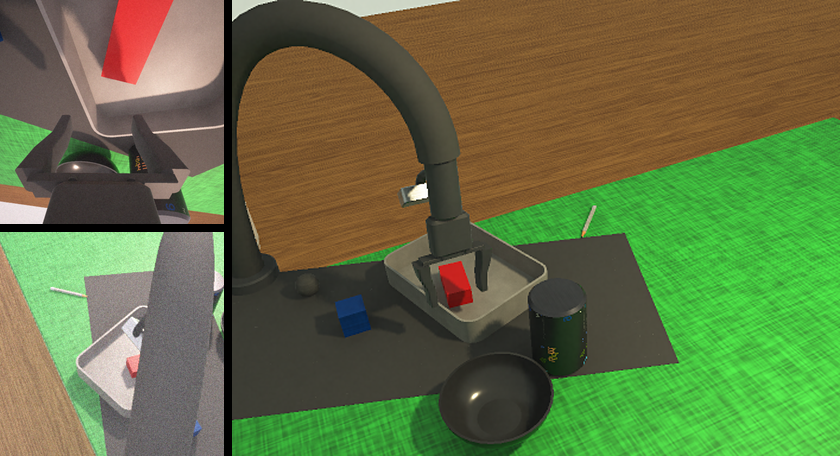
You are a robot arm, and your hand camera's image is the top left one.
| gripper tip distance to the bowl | 21.8 cm. |
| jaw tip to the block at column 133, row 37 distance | 8.5 cm. |
